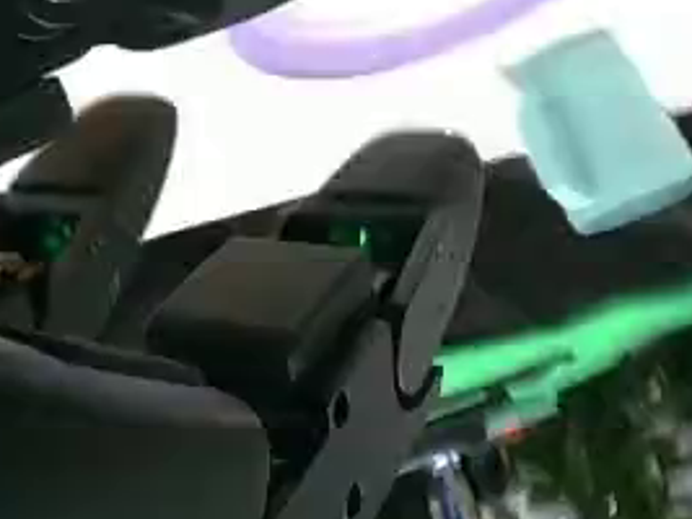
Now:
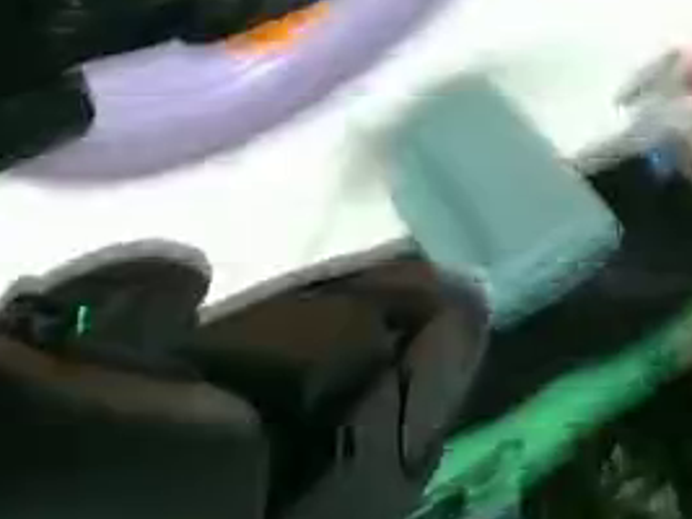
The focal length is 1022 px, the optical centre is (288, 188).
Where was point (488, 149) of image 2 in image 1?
[601, 95]
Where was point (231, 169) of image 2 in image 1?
[385, 82]
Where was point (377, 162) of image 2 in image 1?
[501, 89]
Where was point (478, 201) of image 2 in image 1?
[585, 138]
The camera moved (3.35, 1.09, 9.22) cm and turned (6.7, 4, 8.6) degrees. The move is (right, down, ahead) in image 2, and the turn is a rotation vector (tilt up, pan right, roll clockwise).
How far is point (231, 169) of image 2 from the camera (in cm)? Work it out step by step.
In image 1: (385, 82)
Lens distortion: small
With the camera's turn undone = (385, 82) rotated by (-6.7, -4, -8.6) degrees = (305, 194)
Shift in x = 305 - 231 = 74 px
Pixels from centre = 305 - 288 = 17 px
Depth = (focal length · move right - pixels from centre · move ahead) / shift = (1022 · 3.35 - 17 · 9.22) / 74 = (3423.7 - 156.74) / 74 = 3266.96 / 74 = 44.1 cm
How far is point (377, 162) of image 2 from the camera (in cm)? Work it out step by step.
In image 1: (501, 89)
Lens distortion: small
With the camera's turn undone = (501, 89) rotated by (-6.7, -4, -8.6) degrees = (419, 184)
Shift in x = 419 - 377 = 42 px
Pixels from centre = 419 - 288 = 131 px
Depth = (focal length · move right - pixels from centre · move ahead) / shift = (1022 · 3.35 - 131 · 9.22) / 42 = (3423.7 - 1207.82) / 42 = 2215.88 / 42 = 52.8 cm
